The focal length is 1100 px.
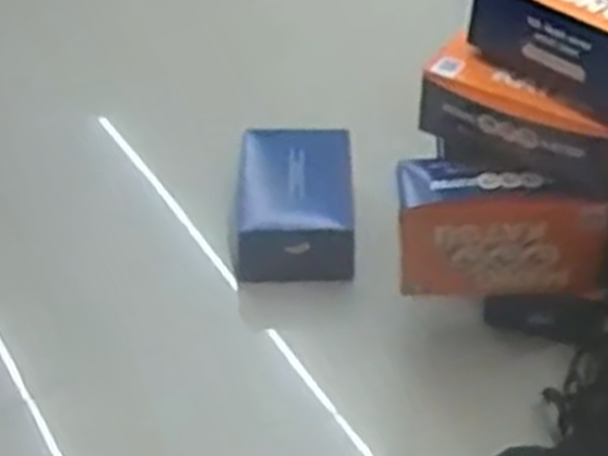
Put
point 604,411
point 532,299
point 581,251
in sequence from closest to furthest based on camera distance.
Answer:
point 604,411 < point 581,251 < point 532,299

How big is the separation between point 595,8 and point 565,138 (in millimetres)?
103

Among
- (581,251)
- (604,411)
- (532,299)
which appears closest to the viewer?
(604,411)

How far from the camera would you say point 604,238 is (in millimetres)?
888

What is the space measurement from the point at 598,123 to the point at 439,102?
0.418 feet

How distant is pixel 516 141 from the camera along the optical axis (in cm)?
86.9

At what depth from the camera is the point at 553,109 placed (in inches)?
33.77

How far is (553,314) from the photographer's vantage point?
0.983 meters

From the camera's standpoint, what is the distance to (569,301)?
978 mm

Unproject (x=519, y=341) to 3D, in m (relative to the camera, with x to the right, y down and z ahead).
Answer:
(0.201, 0.106, 1.016)

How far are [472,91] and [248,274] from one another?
0.949 ft

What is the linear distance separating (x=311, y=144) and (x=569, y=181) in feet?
1.060

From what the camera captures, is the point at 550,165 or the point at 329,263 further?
the point at 329,263

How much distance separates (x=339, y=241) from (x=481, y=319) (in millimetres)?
156

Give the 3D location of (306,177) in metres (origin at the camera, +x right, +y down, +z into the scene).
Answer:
(0.003, -0.050, 1.083)

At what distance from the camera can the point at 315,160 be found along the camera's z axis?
1.098 metres

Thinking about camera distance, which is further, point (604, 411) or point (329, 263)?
point (329, 263)

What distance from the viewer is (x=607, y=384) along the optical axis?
0.824 metres

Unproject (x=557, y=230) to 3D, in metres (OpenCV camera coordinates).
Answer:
(0.206, 0.002, 0.883)

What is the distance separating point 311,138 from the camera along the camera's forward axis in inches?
44.05

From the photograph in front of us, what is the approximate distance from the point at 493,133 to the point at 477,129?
0.54 inches

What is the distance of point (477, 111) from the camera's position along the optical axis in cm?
87.4
